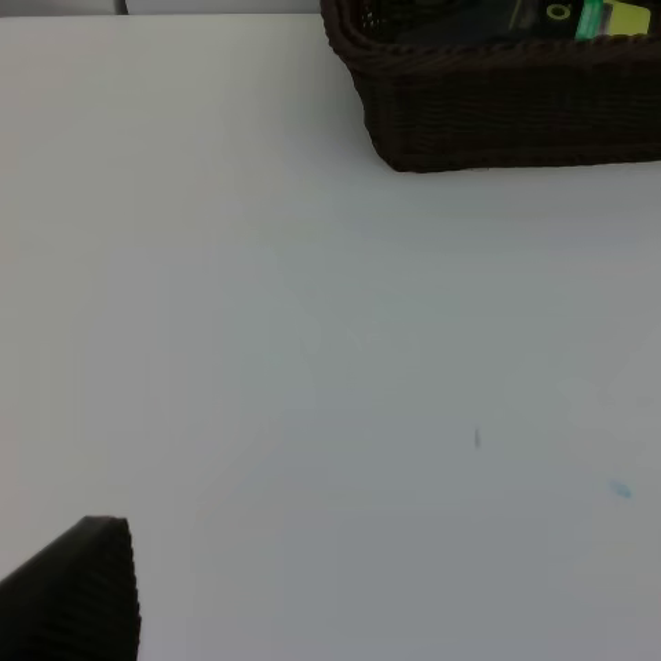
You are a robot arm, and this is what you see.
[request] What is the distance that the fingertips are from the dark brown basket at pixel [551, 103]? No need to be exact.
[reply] 41 cm
